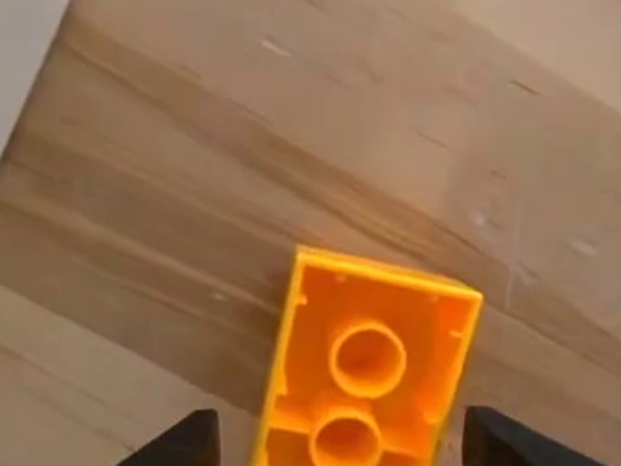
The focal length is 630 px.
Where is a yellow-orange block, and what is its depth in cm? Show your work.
Location: (378, 323)
Endpoints: (264, 417), (434, 455)
Span in the image = √((434 - 264)² + (455 - 417)²) = 174 px
True span ≈ 3.1 cm
Depth = focal length · true span / span in the image = 630 · 3.1 / 174 = 11.2 cm
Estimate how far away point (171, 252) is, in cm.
12.6
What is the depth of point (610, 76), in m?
0.119
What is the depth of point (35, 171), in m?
0.123
